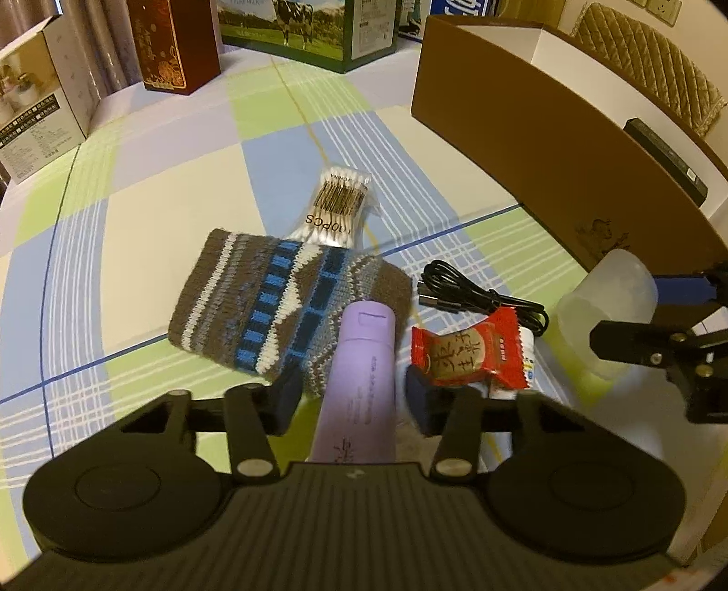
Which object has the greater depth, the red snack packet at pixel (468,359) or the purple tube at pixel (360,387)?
the red snack packet
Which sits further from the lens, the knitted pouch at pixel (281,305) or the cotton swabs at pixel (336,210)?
the cotton swabs
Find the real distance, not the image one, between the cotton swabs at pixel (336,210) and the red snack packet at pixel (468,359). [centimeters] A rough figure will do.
13 cm
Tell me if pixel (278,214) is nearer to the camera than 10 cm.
no
